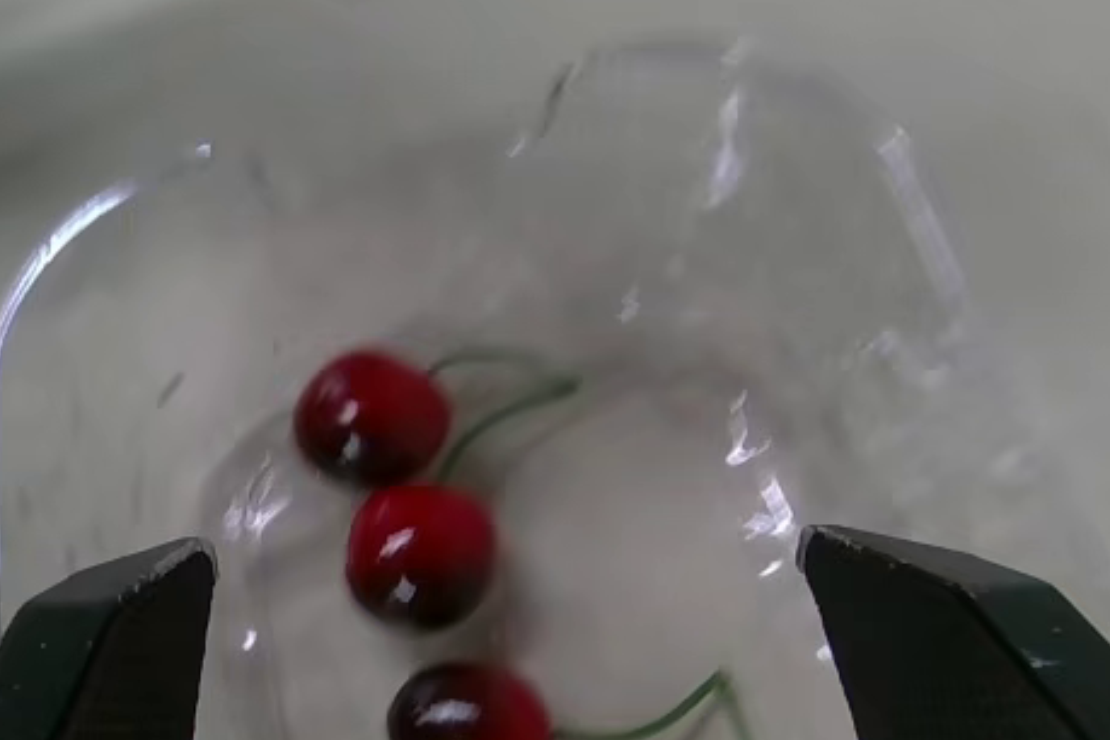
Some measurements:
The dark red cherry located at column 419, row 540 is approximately three centimetres in width.
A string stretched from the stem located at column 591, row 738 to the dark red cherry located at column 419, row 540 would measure five centimetres.
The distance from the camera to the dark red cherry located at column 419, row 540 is eighteen centimetres.
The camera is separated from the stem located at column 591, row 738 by nineteen centimetres.
